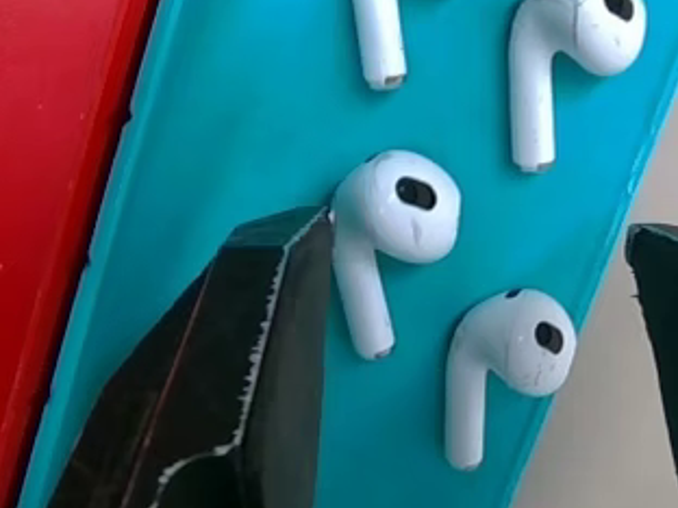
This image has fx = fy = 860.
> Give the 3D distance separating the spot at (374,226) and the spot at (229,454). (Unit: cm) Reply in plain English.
About 5.5 centimeters.
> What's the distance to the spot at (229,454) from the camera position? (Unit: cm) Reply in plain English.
Approximately 6.2 centimeters.
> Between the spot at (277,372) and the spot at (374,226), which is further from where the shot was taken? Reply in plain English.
The spot at (374,226) is further.
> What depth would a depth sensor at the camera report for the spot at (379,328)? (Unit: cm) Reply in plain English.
Somewhere near 12.3 centimeters.
